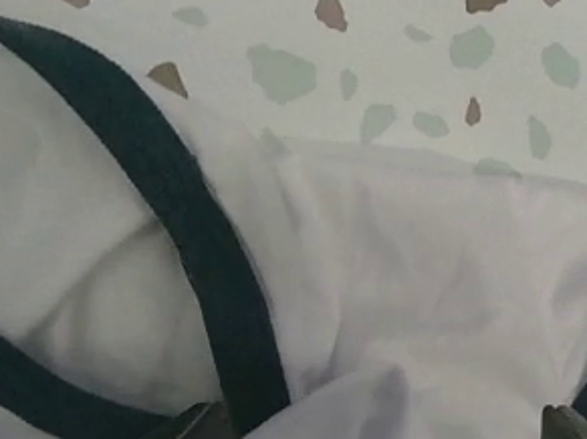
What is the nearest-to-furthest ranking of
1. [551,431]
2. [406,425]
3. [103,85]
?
[551,431] → [103,85] → [406,425]

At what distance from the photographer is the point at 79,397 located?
20.8 centimetres

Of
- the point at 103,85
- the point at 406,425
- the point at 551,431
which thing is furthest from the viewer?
the point at 406,425

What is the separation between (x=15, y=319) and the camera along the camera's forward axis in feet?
0.694

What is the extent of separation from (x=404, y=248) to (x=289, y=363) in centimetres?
4.8

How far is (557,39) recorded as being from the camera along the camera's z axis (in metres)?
0.248

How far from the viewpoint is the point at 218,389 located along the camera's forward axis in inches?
8.73

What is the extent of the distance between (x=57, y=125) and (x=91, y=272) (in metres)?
0.038

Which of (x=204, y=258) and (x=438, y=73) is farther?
(x=438, y=73)

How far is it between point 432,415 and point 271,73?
0.367ft

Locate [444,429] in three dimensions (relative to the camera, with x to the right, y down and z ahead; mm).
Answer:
(46, 65, 236)

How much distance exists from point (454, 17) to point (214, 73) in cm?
7.5

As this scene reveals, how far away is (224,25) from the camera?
0.225m

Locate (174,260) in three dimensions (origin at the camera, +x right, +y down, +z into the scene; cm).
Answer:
(-3.1, 1.2, 22.0)

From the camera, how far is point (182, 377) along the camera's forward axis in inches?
8.66

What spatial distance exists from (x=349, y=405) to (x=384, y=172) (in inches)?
2.73

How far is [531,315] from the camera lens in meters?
0.244

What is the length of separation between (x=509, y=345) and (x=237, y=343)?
0.288 feet

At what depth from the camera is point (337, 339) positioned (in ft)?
0.753

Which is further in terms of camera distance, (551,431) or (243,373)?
(243,373)

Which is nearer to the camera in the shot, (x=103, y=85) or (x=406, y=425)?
(x=103, y=85)

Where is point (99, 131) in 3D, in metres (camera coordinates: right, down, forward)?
(-0.046, -0.021, 0.205)

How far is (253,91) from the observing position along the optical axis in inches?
8.92
